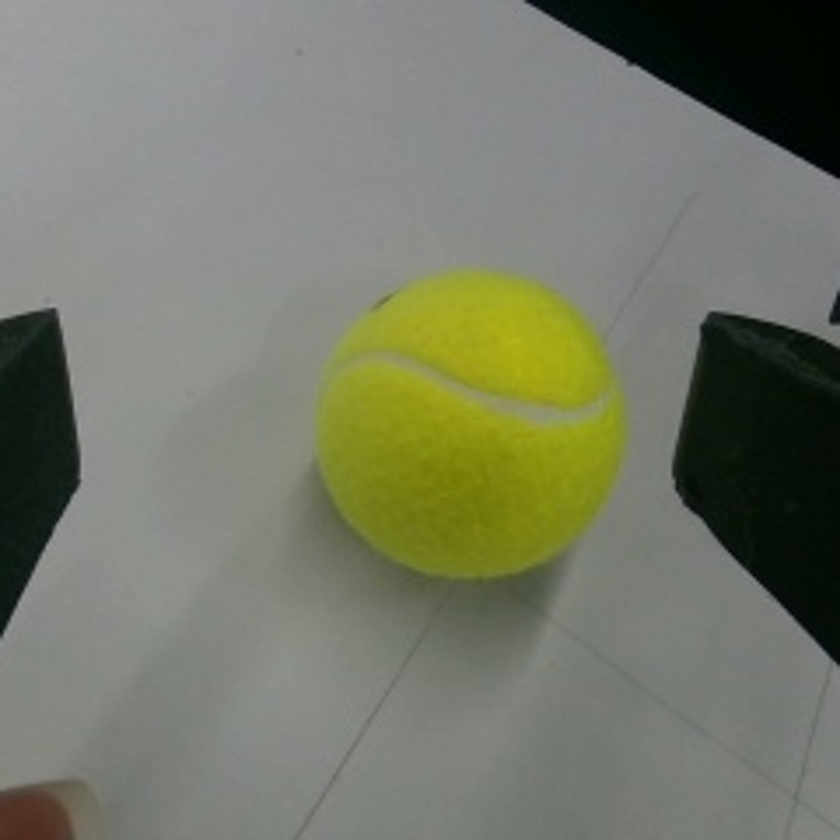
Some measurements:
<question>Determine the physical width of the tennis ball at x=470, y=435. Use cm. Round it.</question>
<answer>~6 cm</answer>
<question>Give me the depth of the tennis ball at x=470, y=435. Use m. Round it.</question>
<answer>~0.14 m</answer>
